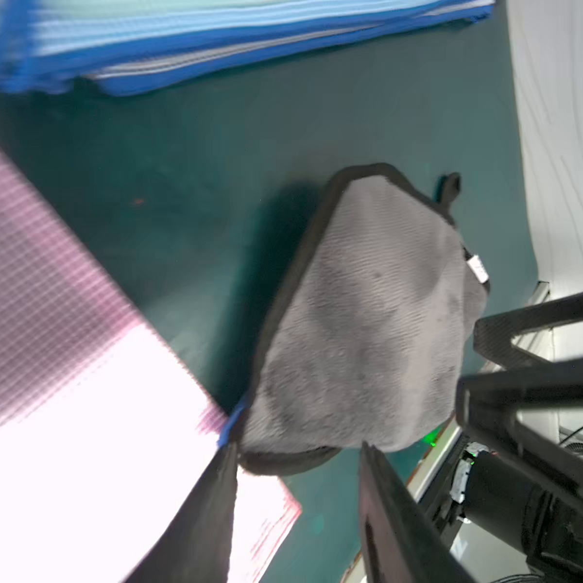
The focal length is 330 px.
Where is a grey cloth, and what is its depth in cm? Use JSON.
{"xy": [357, 375], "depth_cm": 16.6}
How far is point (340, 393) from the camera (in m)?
0.165
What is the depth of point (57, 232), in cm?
11.4
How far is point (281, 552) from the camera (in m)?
0.192
